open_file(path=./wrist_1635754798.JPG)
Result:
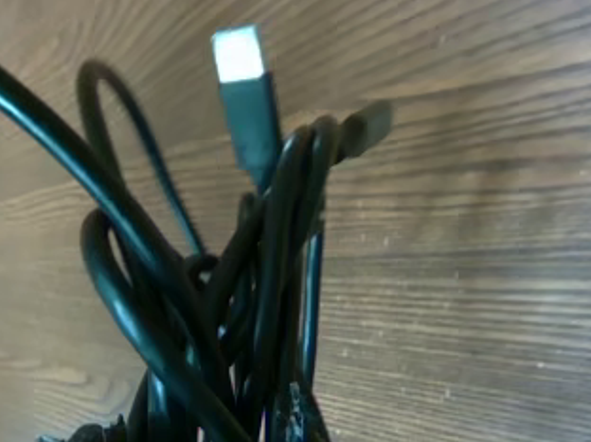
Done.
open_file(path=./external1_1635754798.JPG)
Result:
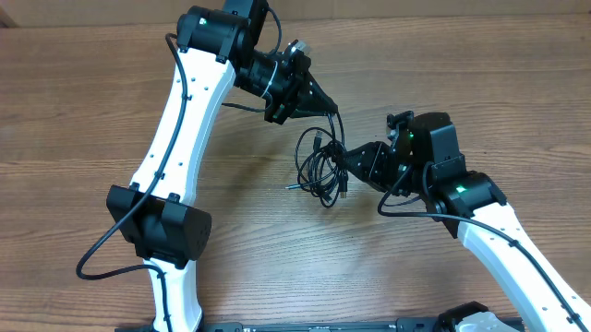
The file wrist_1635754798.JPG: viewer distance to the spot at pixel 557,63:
23.2 centimeters
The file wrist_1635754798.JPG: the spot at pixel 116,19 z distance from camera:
42.6 centimeters
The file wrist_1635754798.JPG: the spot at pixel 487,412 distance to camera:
25.8 centimeters
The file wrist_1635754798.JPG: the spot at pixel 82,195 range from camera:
47.9 centimeters
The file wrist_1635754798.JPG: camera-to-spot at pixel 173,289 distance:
10.1 centimeters
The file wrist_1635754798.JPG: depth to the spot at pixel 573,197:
23.1 centimeters
